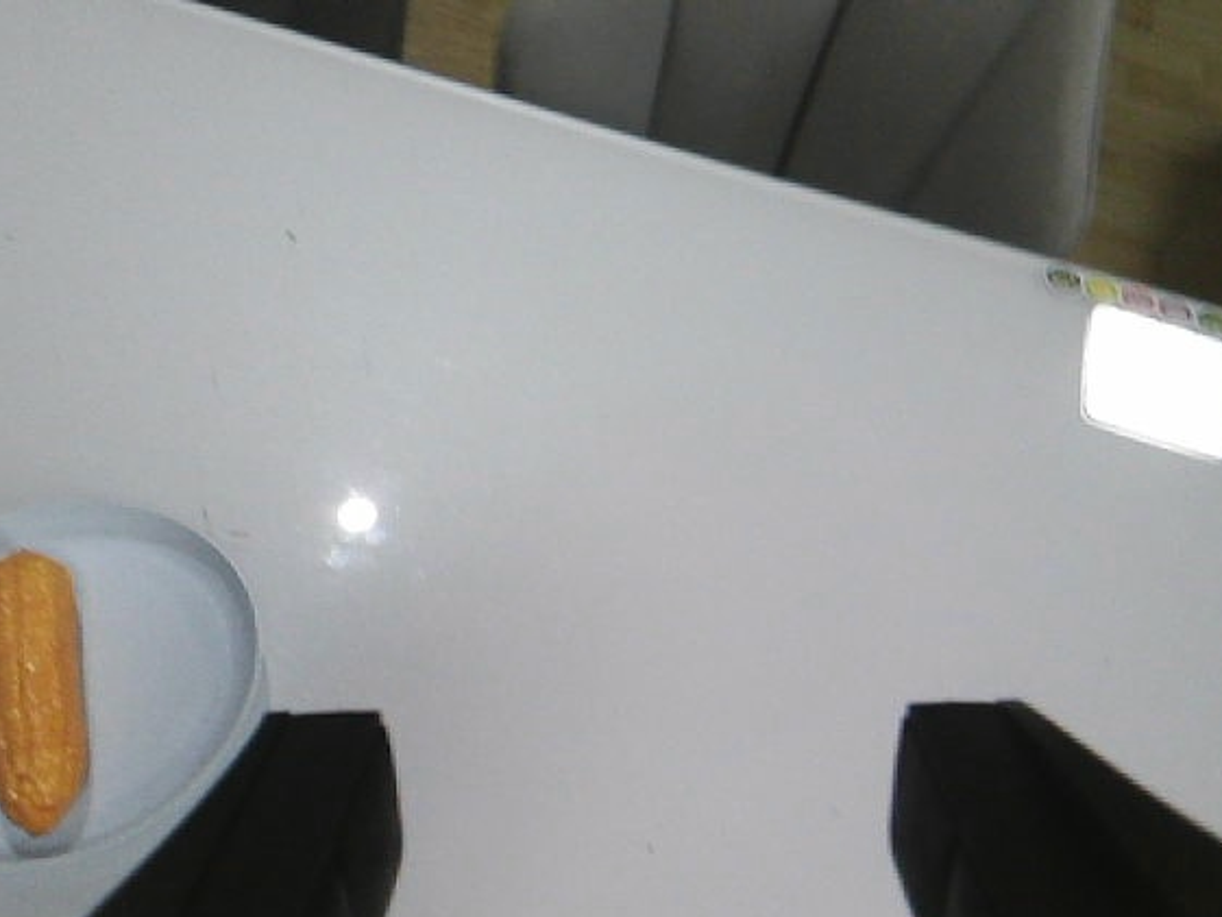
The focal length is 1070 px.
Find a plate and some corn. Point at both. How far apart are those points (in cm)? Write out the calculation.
Plate: at (175, 676), depth ≈ 53.9 cm
Corn: at (25, 626), depth ≈ 49.9 cm
Difference across the image ≈ 6.0 cm
Depth difference = 53.9 - 49.9 = 4.0 cm
Straight-line distance = sqrt(difference across the image^2 + depth difference^2) = sqrt(6.0^2 + 4.0^2) = 7.2 cm
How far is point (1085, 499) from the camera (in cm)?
68.4
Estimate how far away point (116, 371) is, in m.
0.621
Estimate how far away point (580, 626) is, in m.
0.586
